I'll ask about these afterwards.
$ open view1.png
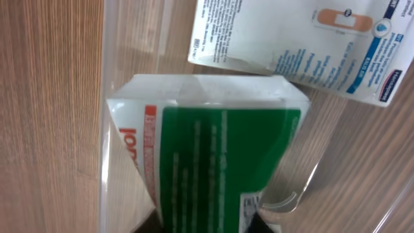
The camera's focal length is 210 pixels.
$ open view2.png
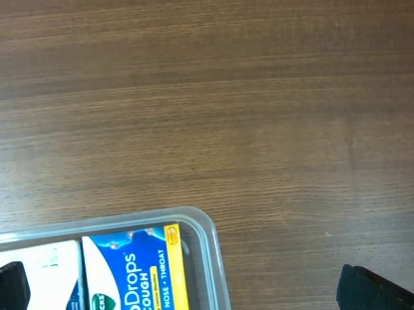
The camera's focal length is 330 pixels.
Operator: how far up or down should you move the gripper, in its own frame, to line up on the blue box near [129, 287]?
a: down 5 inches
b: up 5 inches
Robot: a: down 5 inches
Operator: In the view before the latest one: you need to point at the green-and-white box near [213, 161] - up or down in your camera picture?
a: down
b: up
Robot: b: up
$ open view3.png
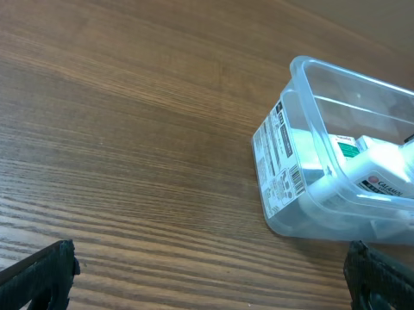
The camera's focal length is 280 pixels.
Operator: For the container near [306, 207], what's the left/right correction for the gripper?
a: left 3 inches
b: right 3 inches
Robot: b: right 3 inches
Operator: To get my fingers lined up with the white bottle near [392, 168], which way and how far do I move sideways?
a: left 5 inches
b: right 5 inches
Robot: b: right 5 inches
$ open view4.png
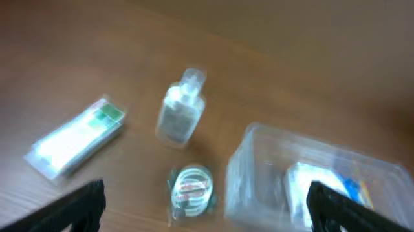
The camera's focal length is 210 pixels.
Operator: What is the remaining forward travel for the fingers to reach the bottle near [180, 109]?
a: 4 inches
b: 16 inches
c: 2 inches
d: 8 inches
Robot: d: 8 inches
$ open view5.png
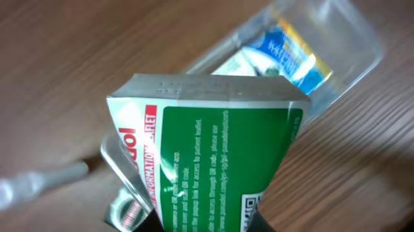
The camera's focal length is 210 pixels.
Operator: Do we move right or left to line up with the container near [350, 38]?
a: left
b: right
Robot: b: right
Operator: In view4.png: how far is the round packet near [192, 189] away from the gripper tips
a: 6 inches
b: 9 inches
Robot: b: 9 inches
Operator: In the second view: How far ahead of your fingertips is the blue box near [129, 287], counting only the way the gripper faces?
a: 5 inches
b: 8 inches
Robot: a: 5 inches
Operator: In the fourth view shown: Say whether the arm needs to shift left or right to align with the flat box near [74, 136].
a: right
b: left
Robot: b: left
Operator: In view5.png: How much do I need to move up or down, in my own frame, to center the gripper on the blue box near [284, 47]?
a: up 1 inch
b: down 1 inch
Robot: a: up 1 inch
